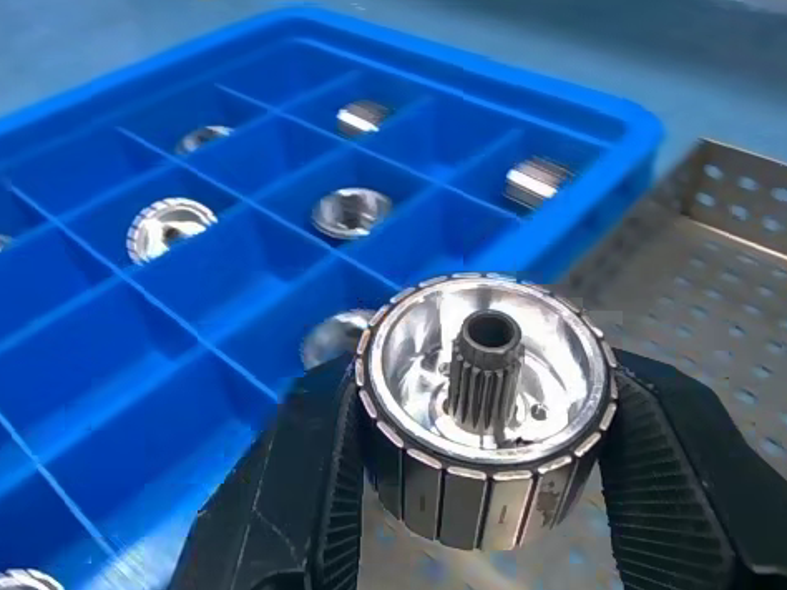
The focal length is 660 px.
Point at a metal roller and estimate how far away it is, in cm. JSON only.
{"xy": [485, 388], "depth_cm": 8.1}
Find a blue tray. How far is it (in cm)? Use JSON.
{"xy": [95, 388], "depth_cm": 25.7}
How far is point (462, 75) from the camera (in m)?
0.327
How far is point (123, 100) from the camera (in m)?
0.332
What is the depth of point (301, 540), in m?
0.060
